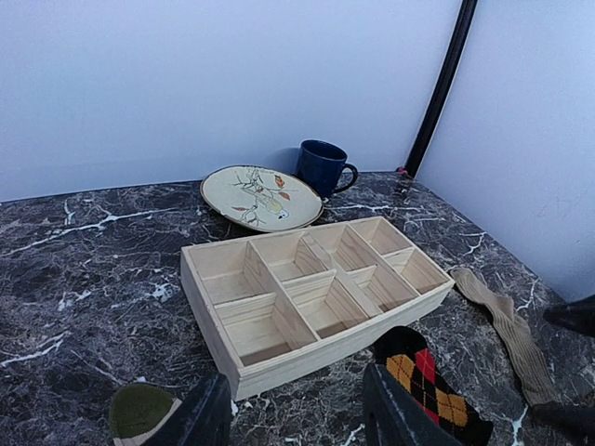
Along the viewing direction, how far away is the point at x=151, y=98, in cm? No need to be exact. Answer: roughly 46 centimeters
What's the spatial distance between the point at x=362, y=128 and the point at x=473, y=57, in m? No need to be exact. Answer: roughly 0.40 meters
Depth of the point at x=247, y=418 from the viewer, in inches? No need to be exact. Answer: roughly 9 inches
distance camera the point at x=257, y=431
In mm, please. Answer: roughly 231 millimeters
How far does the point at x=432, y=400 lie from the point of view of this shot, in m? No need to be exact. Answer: roughly 0.28 meters
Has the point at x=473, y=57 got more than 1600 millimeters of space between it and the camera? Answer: no
